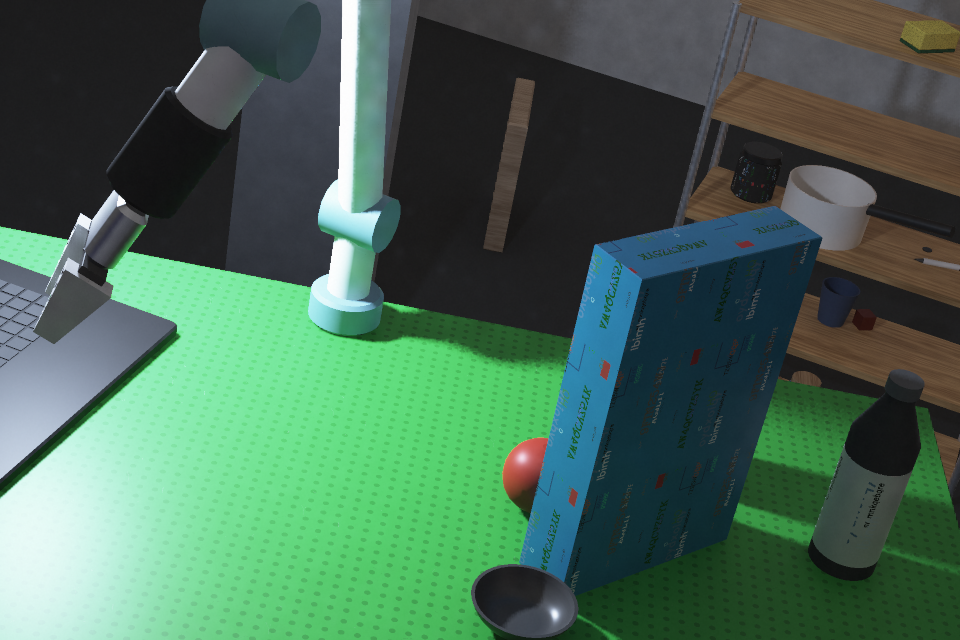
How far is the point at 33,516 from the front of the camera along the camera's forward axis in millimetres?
1341

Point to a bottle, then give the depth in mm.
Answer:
(869, 482), 1401 mm

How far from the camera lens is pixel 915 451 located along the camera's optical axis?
54.85 inches

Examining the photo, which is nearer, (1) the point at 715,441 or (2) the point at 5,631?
(2) the point at 5,631

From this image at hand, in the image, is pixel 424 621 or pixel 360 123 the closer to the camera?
pixel 424 621

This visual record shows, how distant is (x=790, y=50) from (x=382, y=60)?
10.891 ft

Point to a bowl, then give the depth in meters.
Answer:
(523, 602), 1.348 meters

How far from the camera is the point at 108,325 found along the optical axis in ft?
5.161

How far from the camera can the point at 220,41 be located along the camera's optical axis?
1098mm

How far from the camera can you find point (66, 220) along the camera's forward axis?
142.03 inches

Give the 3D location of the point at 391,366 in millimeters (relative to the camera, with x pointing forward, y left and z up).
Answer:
(1619, 86, -45)

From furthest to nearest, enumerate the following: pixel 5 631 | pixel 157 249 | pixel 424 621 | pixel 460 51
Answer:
pixel 460 51 > pixel 157 249 > pixel 424 621 > pixel 5 631

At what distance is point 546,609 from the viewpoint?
1343mm

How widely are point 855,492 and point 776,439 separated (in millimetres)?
219

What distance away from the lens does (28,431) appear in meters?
1.414

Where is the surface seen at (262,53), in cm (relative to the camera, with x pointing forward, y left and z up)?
(108.6, 14.2, 17.5)

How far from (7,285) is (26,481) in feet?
0.958

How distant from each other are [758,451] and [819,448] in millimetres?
68

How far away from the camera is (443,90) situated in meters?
4.556
